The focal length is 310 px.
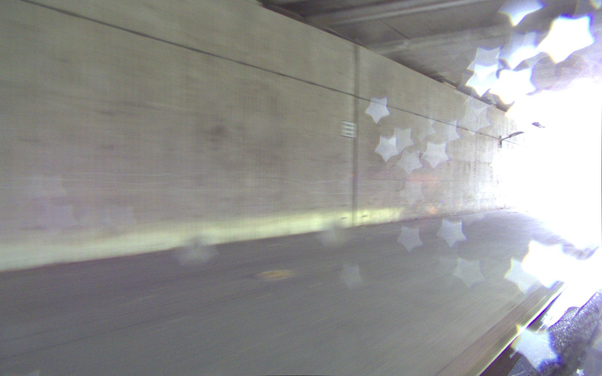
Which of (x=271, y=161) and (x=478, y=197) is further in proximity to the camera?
(x=478, y=197)

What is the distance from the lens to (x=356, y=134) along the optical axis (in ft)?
29.9

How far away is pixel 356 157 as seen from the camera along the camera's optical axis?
9.20 metres

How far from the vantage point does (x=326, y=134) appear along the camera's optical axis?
834 centimetres

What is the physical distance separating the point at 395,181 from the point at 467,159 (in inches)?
237

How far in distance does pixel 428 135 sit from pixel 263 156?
7.73 metres

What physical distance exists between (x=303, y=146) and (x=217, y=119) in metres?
2.35

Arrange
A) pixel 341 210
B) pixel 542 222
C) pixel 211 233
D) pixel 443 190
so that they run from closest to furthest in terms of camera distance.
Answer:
pixel 211 233, pixel 341 210, pixel 542 222, pixel 443 190

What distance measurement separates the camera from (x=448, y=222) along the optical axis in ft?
34.9

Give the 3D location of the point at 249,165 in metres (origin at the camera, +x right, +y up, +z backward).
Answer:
(-1.04, 0.39, -6.82)

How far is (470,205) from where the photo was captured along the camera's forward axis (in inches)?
583

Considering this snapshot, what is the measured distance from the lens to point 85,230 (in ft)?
16.1

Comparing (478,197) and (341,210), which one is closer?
(341,210)

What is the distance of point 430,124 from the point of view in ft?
39.7

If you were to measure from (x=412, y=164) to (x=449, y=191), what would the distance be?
3.25 meters

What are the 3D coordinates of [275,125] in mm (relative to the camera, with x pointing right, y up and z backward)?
(-499, 1317, -7259)

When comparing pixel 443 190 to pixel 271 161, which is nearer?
pixel 271 161

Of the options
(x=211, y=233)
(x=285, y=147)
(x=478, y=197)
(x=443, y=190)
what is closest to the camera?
(x=211, y=233)

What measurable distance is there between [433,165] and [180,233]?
33.2 ft

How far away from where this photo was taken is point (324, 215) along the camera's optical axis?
8346mm

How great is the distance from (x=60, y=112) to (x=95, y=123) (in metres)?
0.45

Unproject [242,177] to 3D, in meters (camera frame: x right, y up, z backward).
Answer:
(-1.17, 0.15, -6.70)

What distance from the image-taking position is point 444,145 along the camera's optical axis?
42.1 feet
